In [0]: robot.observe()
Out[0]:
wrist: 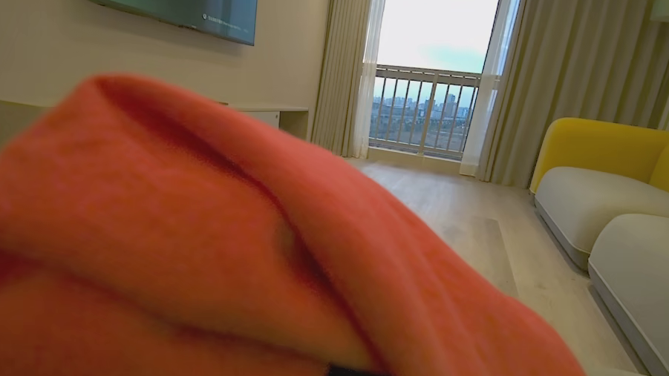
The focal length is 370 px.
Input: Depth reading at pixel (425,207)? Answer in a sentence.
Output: I'd estimate 2.40 m.
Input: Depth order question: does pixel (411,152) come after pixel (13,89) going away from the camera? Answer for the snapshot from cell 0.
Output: yes
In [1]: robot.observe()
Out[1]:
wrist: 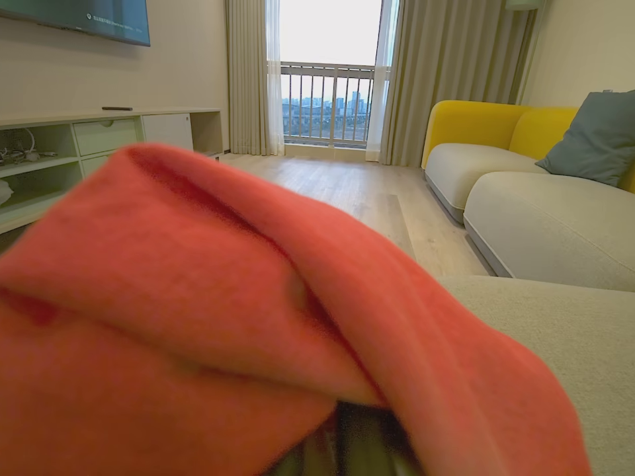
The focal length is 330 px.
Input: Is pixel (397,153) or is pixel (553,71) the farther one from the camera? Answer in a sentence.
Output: It's pixel (397,153).
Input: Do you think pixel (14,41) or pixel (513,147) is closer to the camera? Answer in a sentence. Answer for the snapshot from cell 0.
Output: It looks like pixel (14,41) is nearer.
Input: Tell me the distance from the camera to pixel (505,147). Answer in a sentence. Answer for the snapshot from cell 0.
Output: It's about 3.62 m away.
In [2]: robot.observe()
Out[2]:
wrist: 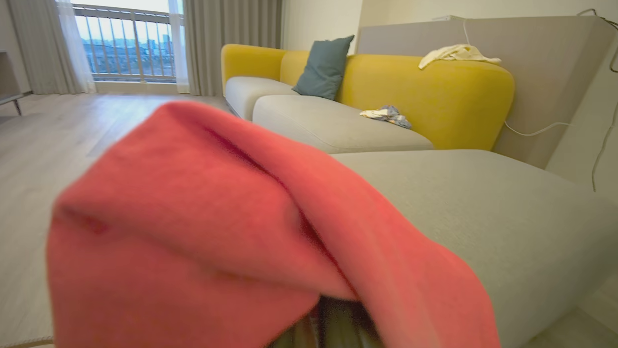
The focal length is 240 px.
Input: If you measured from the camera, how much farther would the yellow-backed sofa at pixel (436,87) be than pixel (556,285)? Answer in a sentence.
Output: It's 0.69 m deeper.
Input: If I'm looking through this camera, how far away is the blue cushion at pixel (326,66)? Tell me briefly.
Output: 1.73 m, roughly.
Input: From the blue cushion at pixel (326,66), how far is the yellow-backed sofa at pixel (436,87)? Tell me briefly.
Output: Straight line: 0.85 m.
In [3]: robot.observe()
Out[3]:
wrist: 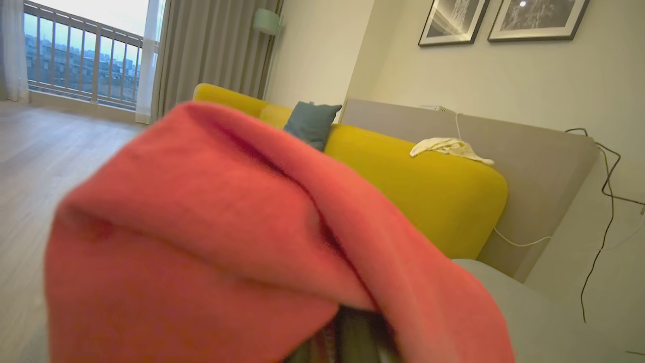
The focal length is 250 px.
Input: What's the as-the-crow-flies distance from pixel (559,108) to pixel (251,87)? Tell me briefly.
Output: Around 3.39 m.
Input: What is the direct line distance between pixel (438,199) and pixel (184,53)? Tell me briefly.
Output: Best guess: 3.38 m.
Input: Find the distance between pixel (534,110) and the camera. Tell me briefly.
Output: About 1.21 m from the camera.
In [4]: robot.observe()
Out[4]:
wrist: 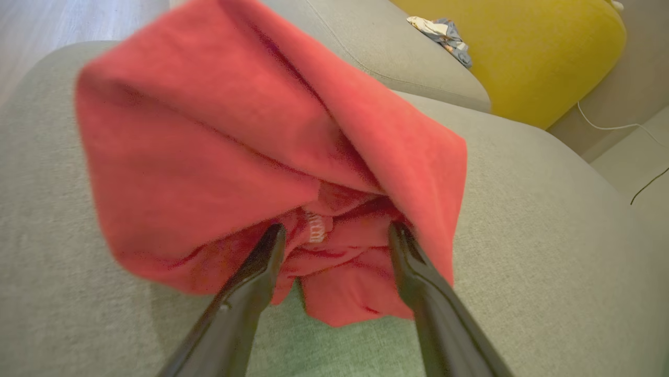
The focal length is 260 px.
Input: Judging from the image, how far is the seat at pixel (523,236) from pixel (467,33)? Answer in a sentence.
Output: They're about 0.90 m apart.
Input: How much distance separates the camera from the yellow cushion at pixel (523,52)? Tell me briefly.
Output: 0.77 m from the camera.
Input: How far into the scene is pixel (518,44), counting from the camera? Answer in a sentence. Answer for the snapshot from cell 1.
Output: Its depth is about 3.25 m.
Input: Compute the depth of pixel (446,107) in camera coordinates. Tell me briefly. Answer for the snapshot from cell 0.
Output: 3.86 m.
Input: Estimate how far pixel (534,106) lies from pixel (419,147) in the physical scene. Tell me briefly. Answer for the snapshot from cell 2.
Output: roughly 0.53 m
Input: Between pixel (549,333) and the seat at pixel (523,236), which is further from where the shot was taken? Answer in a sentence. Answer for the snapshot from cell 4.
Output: That would be the seat at pixel (523,236).
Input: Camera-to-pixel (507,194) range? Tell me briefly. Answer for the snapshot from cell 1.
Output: About 1.22 m from the camera.
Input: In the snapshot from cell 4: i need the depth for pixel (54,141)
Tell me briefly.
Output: 0.17 m from the camera.
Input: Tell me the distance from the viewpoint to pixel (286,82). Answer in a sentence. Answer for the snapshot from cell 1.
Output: Its depth is about 3.79 m.
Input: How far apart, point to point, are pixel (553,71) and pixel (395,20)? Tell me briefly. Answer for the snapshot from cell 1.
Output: Approximately 1.59 m.
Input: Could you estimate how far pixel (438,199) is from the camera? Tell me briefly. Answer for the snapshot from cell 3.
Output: About 0.96 m from the camera.
